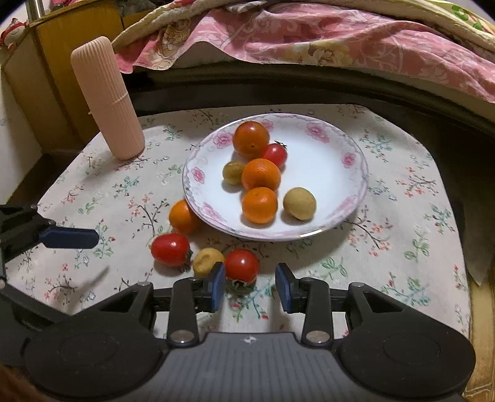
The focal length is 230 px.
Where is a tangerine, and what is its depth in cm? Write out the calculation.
Location: (260, 204)
Edge pixels: (241, 205), (277, 205)
Size in the image = 277 − 241 = 36 px
Real size ≈ 3.1 cm
Distance from the camera = focal length × real size / size in the image = 230 × 3.1 / 36 = 19.8 cm
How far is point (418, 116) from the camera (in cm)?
24.6
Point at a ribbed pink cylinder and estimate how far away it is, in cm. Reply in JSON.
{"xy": [93, 62], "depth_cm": 18.1}
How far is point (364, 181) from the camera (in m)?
0.188
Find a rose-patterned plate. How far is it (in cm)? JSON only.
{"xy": [325, 162], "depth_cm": 24.0}
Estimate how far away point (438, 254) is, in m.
0.162
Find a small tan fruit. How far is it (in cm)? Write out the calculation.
Location: (299, 203)
Edge pixels: (285, 194), (314, 211)
Size in the image = √((314 − 285)² + (211 − 194)²) = 34 px
Real size ≈ 2.9 cm
Distance from the camera = focal length × real size / size in the image = 230 × 2.9 / 34 = 19.6 cm
